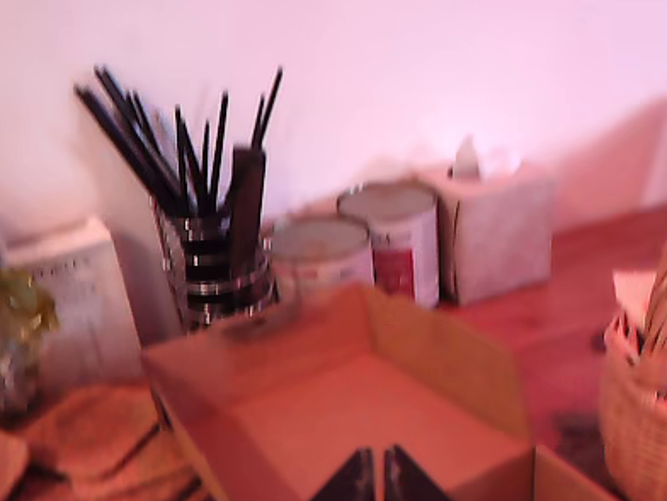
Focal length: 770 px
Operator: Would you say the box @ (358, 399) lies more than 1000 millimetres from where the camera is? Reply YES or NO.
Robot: NO
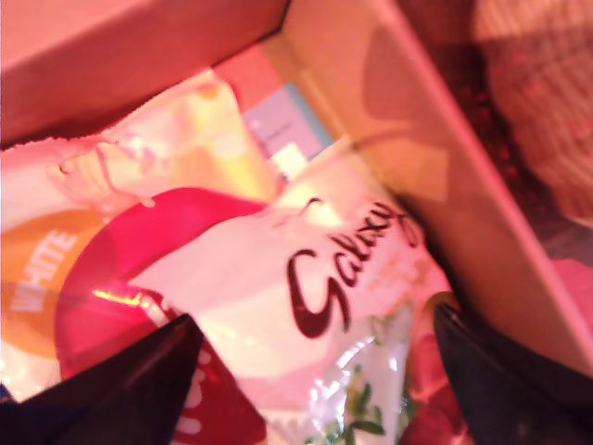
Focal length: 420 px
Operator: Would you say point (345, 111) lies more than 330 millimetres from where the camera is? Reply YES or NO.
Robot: NO
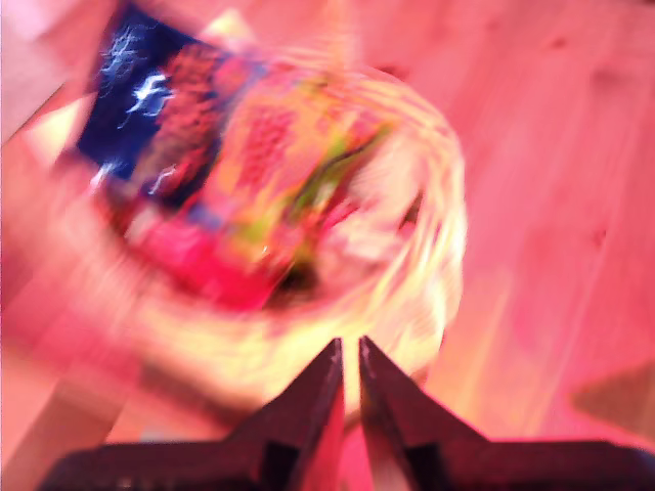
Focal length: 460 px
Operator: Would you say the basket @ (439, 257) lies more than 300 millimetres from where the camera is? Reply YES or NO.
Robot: NO
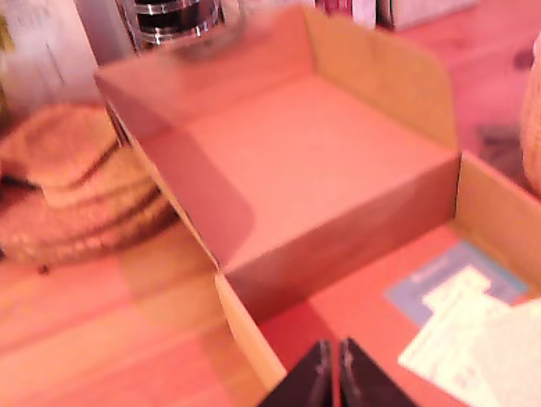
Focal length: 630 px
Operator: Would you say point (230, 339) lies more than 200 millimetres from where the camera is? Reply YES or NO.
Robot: YES
